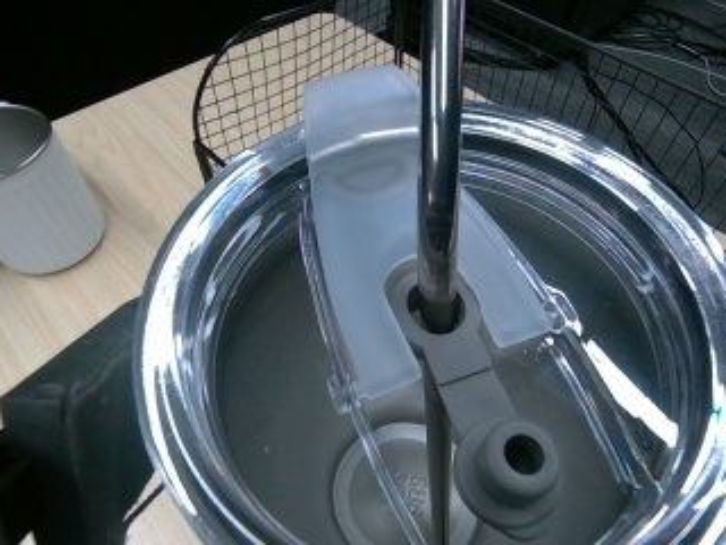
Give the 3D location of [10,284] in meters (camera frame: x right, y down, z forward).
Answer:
(-0.274, 0.010, 0.395)

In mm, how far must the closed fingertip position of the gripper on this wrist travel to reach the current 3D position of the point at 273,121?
447

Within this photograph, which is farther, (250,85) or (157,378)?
(250,85)

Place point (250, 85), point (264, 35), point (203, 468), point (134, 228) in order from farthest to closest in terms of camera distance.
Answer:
point (264, 35) > point (250, 85) > point (134, 228) > point (203, 468)

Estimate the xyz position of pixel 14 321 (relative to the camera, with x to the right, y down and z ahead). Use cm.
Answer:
(-25.8, 3.6, 37.5)

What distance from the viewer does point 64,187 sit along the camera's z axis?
364mm

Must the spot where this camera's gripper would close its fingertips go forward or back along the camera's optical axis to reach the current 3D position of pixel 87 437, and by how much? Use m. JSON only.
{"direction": "back", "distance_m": 0.052}

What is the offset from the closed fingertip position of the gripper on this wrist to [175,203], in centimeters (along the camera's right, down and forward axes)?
(-17.9, -6.8, 33.3)

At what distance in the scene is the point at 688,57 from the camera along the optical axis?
1674 mm

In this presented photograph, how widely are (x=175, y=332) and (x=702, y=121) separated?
182.4 centimetres

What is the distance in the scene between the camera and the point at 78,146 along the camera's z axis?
0.493 meters

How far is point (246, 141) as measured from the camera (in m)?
0.495

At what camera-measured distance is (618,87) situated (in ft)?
5.213

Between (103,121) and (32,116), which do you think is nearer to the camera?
(32,116)

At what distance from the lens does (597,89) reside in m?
1.550

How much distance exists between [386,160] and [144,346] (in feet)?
0.154

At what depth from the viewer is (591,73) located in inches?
63.71

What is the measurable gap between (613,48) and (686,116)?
1.299ft

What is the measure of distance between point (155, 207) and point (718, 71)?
1.937 metres

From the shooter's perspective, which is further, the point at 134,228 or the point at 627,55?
the point at 627,55

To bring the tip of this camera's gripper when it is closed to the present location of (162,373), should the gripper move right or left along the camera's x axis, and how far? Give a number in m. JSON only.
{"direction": "left", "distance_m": 0.041}

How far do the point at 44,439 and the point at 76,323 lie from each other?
0.362 metres

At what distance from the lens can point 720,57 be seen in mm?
1674

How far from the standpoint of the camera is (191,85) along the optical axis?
553 millimetres

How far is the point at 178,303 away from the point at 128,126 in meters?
0.509

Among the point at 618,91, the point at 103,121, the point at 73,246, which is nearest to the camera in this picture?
the point at 73,246

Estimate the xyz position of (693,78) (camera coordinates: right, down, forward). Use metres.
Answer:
(1.111, -0.652, 1.596)
